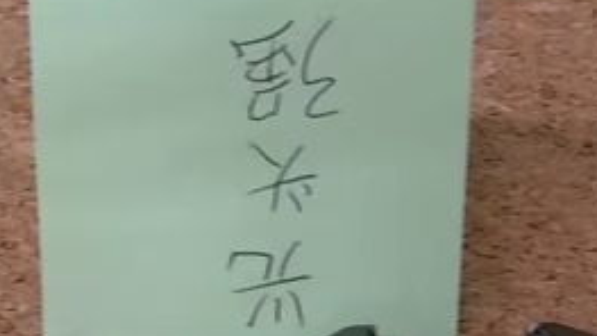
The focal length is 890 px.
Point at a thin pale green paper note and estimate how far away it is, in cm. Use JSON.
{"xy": [255, 3], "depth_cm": 9.6}
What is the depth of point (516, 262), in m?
0.12
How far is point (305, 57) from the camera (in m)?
0.10
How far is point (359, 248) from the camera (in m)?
0.10
